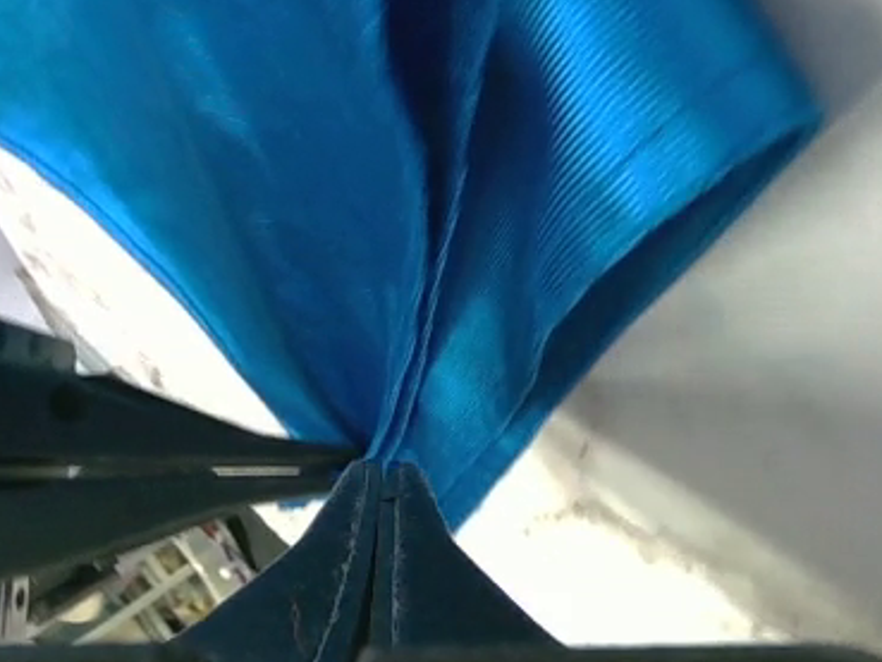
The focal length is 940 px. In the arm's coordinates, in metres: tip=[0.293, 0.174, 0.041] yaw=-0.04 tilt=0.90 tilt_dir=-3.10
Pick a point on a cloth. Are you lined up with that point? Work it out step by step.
Cloth: pixel (383, 56)
Where the gripper would land if lowered straight down: (486, 412)
Error right in the picture ≈ -0.019 m
Error up in the picture ≈ 0.060 m
Picture right, in the arm's axes = (cos(yaw), sin(yaw)) = (cos(-0.04), sin(-0.04)) = (0.999, -0.040)
Picture up, in the arm's axes = (-sin(yaw), cos(yaw)) = (0.040, 0.999)
Move = error right · picture right + error up · picture up = -0.019 · (0.999, -0.040) + 0.060 · (0.040, 0.999) = (-0.017, 0.061) m
Goal = tip + move = (0.293, 0.174) + (-0.017, 0.061) = (0.276, 0.235) m
Distance to move = √((-0.017)² + 0.061²) = 0.063 m
Lined up (within 0.02 m)? 0.063 ≥ 0.02, so no
